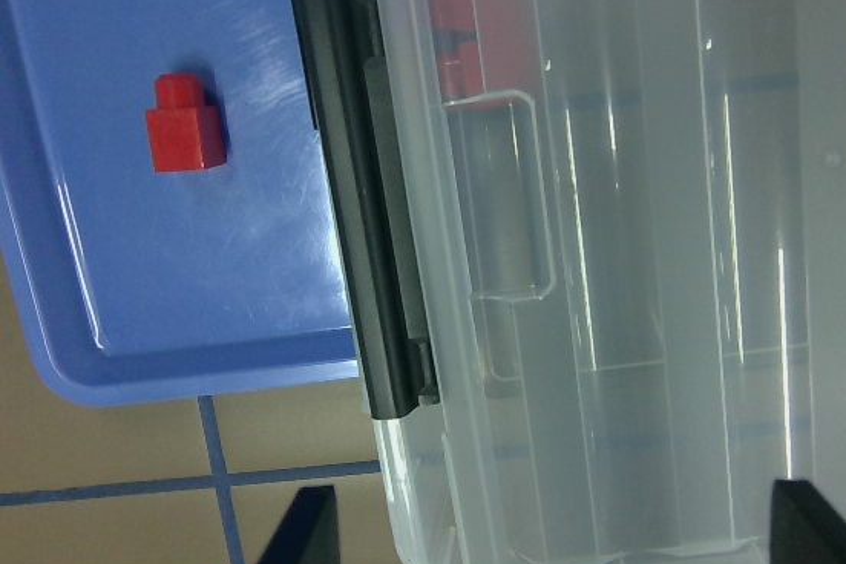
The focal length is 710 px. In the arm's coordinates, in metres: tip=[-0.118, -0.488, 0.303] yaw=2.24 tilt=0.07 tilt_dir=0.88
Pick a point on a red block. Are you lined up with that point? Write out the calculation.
Red block: at (181, 124)
Where the gripper would land: (509, 246)
Gap right in the image ≈ -0.188 m
Gap up in the image ≈ 0.083 m
Image right, in the arm's axes = (cos(yaw), sin(yaw)) = (cos(2.24), sin(2.24)) = (-0.620, 0.784)
Image up, in the arm's axes = (-sin(yaw), cos(yaw)) = (-0.784, -0.620)
Move = gap right · image right + gap up · image up = -0.188 · (-0.620, 0.784) + 0.083 · (-0.784, -0.620) = (0.051, -0.199) m
New position = tip + move = (-0.118, -0.488) + (0.051, -0.199) = (-0.067, -0.687) m
Distance to move = √(0.051² + (-0.199)²) = 0.205 m
Lined up (within 0.02 m)? 0.205 ≥ 0.02, so no
